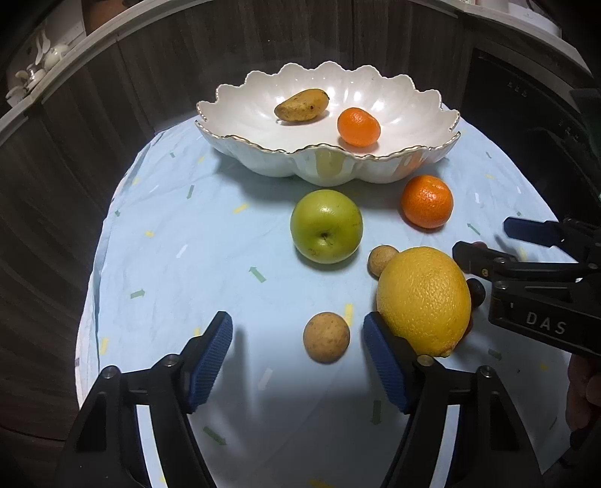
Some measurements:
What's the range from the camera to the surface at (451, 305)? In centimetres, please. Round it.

Roughly 9 cm.

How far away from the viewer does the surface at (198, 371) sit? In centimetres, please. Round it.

Roughly 7 cm.

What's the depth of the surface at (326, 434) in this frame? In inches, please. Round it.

Roughly 4 in.

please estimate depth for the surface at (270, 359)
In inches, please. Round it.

Roughly 5 in.

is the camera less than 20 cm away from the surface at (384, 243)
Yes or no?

Yes.

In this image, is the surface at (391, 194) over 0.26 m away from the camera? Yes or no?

No.

